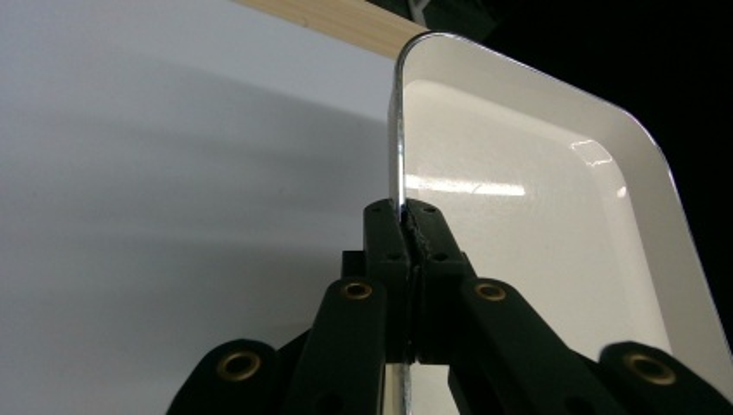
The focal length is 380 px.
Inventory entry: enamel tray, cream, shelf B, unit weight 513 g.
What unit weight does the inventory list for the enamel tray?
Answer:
The inventory lists its unit weight as 513 g.
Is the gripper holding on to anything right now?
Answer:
Yes, its jaws are closed on the rim of a cream-coloured tray.
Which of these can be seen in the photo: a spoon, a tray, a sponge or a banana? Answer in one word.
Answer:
Tray
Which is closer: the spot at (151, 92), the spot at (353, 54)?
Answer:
The spot at (151, 92).
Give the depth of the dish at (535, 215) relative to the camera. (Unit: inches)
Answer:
Approx. 6.5 in.
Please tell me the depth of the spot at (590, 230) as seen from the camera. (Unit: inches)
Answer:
Approx. 6.9 in.
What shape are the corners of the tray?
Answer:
Smoothly rounded
